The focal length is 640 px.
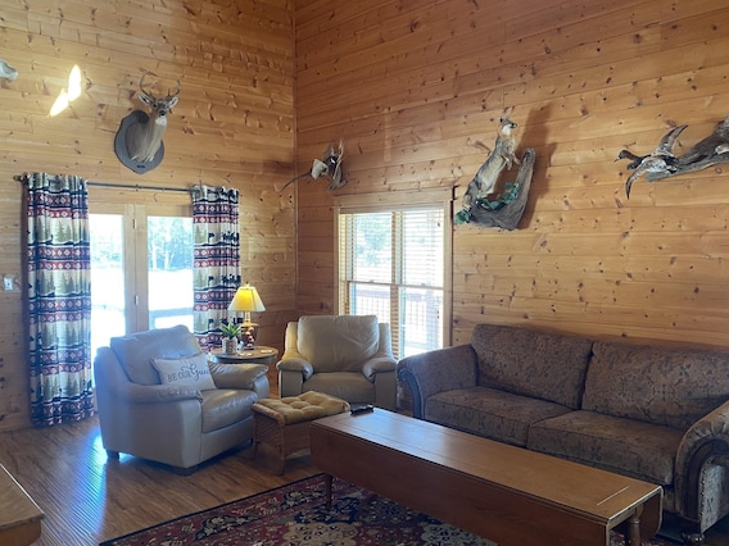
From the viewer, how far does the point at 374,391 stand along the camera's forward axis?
5169 millimetres

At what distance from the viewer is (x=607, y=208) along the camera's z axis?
4.56m

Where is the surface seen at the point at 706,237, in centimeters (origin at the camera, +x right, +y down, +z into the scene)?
(219, -23, 409)

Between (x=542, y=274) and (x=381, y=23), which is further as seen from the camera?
(x=381, y=23)

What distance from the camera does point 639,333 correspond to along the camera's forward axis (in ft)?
14.6

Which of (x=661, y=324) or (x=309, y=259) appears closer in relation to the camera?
(x=661, y=324)

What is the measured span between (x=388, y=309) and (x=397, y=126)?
1.79 meters

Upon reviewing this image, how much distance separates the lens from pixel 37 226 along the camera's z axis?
535cm

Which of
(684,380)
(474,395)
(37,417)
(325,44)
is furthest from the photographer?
(325,44)

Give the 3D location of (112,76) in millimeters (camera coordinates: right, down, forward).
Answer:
(-2346, -1831, 5927)

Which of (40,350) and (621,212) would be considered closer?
(621,212)

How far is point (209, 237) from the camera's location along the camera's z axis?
255 inches

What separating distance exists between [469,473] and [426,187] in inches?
131

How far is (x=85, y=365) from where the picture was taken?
18.6 ft

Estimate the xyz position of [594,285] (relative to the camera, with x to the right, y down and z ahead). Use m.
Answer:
(1.68, 0.09, 4.66)

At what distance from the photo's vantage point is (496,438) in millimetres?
4215

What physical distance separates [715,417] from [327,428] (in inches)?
81.4

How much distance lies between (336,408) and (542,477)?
1877 mm

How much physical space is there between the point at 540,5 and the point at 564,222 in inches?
66.5

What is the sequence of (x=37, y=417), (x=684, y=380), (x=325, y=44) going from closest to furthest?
(x=684, y=380)
(x=37, y=417)
(x=325, y=44)

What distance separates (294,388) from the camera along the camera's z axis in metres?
5.20

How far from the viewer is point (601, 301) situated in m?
4.63

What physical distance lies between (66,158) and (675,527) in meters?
5.44
